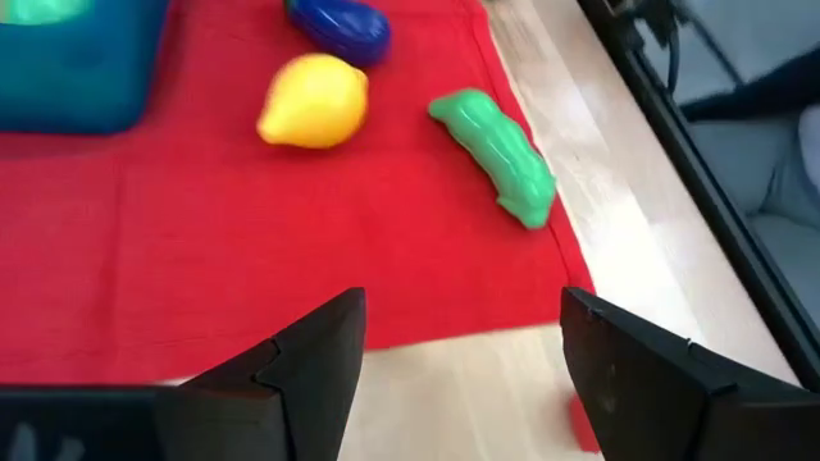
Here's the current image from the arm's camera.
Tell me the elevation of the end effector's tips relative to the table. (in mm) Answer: 68 millimeters
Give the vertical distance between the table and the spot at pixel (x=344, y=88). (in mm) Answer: 33 millimeters
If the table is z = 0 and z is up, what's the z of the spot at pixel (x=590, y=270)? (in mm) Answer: 0 millimeters
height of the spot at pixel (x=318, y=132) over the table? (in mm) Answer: 19 millimeters
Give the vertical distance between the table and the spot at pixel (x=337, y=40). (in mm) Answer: 18 millimeters
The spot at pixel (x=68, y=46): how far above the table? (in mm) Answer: 51 millimeters
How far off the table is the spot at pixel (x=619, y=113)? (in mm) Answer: 0 millimeters
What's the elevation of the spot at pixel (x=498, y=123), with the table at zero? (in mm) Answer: 21 millimeters
